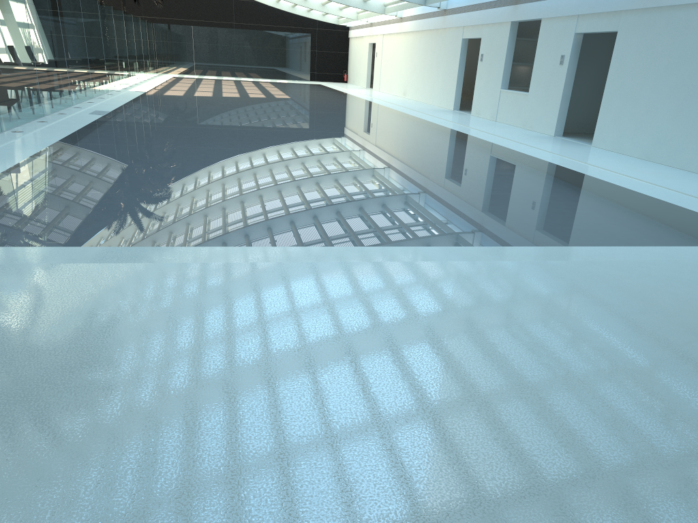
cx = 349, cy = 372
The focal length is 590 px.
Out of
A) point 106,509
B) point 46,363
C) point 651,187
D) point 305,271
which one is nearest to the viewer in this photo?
point 106,509

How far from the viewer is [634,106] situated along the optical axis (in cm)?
1191

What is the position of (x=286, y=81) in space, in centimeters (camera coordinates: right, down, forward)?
(-385, -1797, 3672)

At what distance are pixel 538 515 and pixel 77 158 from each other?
8.76 m

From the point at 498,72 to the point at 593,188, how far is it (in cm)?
1099

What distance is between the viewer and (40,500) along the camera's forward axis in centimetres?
213

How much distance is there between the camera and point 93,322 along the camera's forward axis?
3.50m

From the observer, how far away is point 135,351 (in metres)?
3.20

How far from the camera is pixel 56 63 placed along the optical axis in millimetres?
13854

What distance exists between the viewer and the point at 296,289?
4189 millimetres

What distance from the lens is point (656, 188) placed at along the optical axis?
893 cm

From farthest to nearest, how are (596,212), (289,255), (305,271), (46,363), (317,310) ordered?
(596,212)
(289,255)
(305,271)
(317,310)
(46,363)

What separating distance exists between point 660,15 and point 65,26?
13492mm

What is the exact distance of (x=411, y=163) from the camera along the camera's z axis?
32.6ft

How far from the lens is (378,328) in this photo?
365 centimetres

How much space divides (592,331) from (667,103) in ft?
31.7

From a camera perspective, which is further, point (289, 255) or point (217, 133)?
point (217, 133)

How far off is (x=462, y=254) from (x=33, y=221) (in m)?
3.97

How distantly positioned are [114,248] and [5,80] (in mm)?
8066

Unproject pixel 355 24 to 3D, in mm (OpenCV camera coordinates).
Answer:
(392, -21009, 35932)

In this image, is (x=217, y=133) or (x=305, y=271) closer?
(x=305, y=271)

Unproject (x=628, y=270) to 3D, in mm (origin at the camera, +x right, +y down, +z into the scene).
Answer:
(2355, -855, 5014)

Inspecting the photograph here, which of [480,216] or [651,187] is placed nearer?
[480,216]
